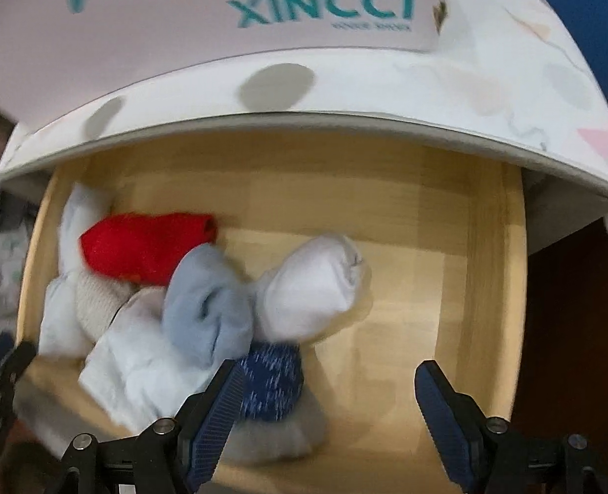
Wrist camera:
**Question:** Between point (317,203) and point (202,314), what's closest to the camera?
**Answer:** point (202,314)

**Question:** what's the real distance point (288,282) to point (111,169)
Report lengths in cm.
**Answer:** approx. 28.9 cm

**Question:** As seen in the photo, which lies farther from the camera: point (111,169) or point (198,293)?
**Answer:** point (111,169)

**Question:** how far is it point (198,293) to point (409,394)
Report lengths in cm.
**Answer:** approx. 16.4 cm

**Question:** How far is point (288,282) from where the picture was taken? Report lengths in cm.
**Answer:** approx. 18.5 cm

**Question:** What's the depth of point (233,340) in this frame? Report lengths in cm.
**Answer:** approx. 15.5 cm

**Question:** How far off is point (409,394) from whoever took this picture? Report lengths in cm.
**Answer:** approx. 19.6 cm

